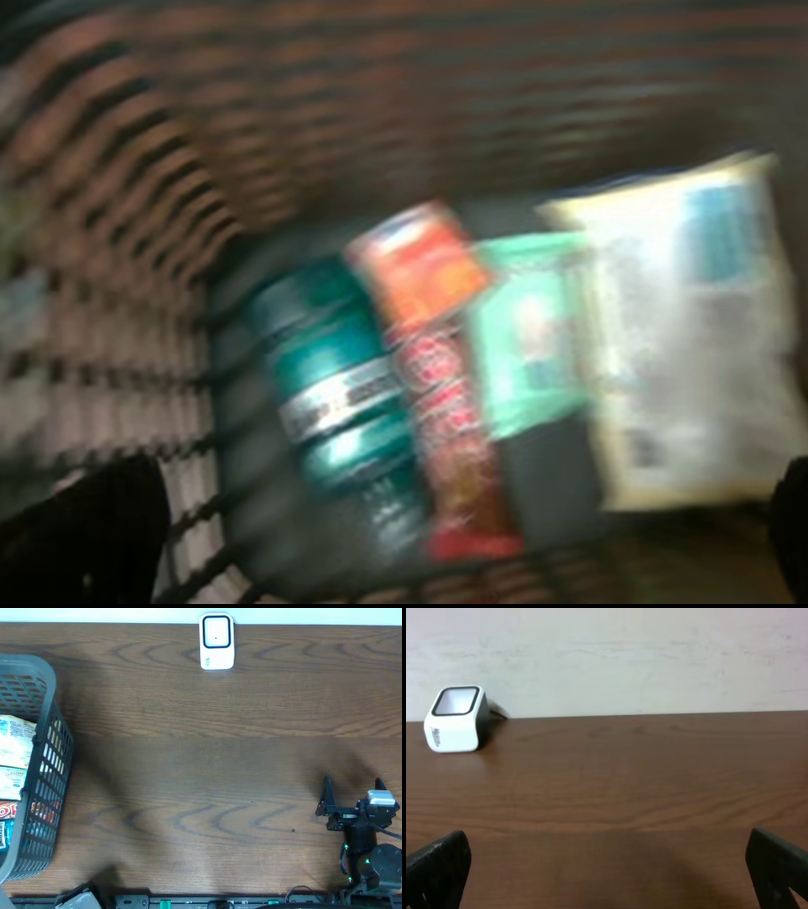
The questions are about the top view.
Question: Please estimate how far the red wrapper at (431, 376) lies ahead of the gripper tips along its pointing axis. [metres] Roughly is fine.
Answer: 0.26 m

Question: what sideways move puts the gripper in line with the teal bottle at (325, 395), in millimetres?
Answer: left by 83 mm

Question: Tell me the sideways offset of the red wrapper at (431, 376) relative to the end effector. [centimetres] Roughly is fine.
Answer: left by 2 cm

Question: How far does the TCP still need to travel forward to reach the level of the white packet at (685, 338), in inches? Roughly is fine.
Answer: 11 in

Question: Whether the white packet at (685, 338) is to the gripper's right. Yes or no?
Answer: yes

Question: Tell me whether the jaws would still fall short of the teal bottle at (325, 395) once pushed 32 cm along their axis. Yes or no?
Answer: no

